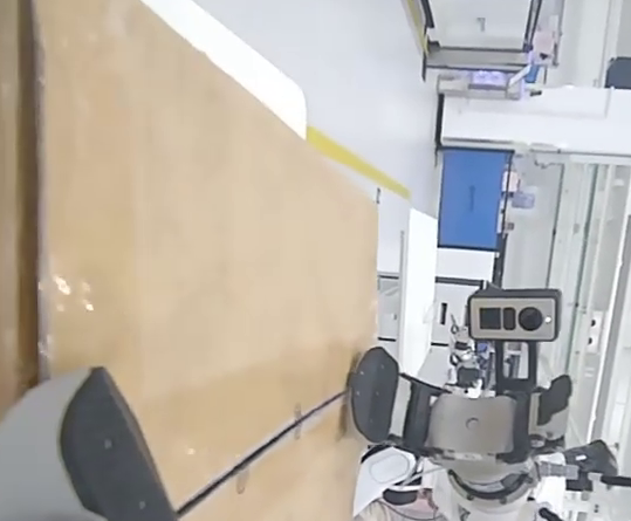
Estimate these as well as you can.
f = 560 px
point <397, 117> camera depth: 189.2 inches
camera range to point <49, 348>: 4.3 inches
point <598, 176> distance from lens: 247.6 inches
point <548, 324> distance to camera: 14.7 inches
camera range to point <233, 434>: 7.2 inches
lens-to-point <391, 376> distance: 13.5 inches
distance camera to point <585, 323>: 246.8 inches
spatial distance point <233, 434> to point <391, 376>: 7.0 inches
